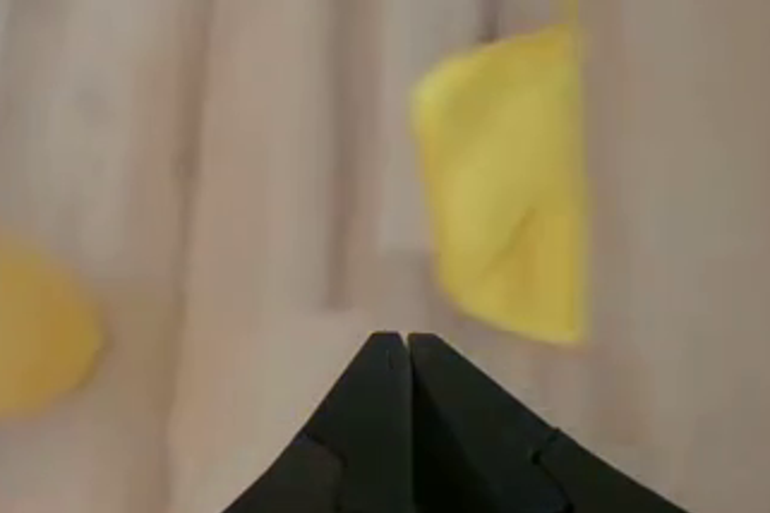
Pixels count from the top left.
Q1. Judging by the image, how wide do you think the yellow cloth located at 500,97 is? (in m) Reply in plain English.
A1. A grasp on the yellow cloth located at 500,97 requires a jaw opening of about 0.064 metres.

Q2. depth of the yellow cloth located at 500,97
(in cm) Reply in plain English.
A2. Relative to the camera, the yellow cloth located at 500,97 sits at a depth of 32.7 centimetres.

